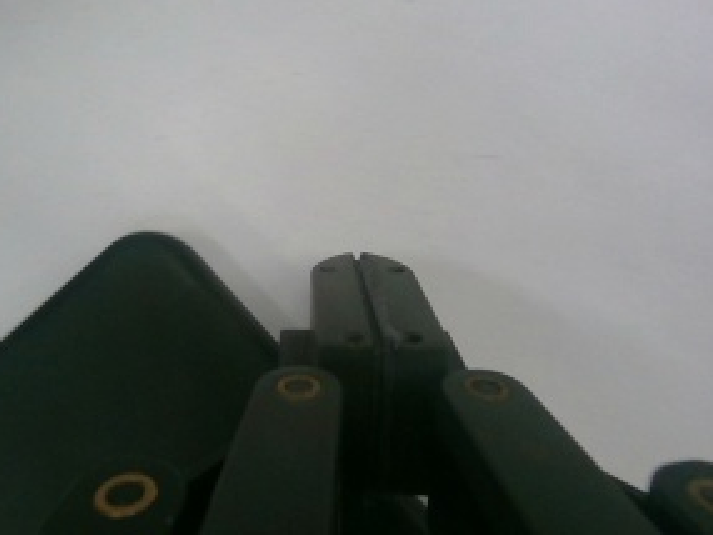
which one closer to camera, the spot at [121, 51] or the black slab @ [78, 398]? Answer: black slab @ [78, 398]
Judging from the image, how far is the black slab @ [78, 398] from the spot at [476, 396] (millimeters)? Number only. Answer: 66
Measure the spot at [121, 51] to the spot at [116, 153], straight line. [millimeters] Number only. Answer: 27
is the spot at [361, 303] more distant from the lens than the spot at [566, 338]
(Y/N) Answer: N
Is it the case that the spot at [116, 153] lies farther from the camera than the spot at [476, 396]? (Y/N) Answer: Y
